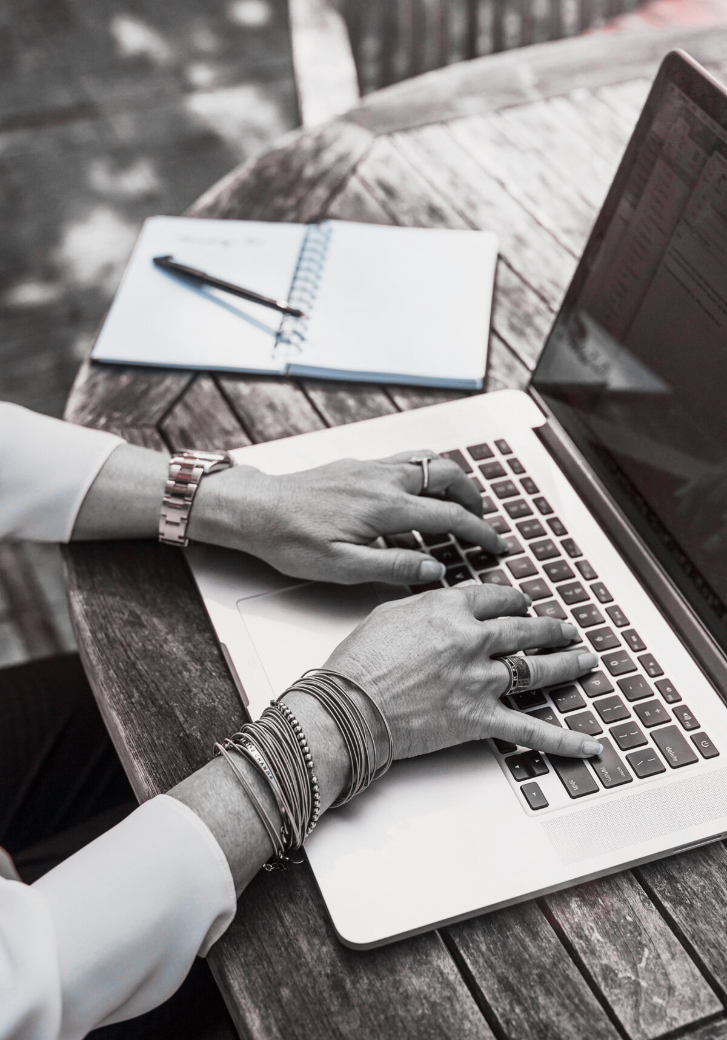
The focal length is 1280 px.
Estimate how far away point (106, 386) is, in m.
0.924
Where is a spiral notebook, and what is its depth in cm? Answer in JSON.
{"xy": [323, 279], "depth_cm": 98.3}
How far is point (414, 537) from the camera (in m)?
0.834
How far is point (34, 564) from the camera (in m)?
1.414
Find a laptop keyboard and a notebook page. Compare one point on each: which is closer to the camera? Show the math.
Laptop keyboard: at (601, 626), depth ≈ 79.0 cm
Notebook page: at (197, 308), depth ≈ 95.8 cm
Compare the depths: 79.0 < 95.8
Closer: laptop keyboard
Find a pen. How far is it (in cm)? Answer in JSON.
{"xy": [227, 286], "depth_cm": 95.8}
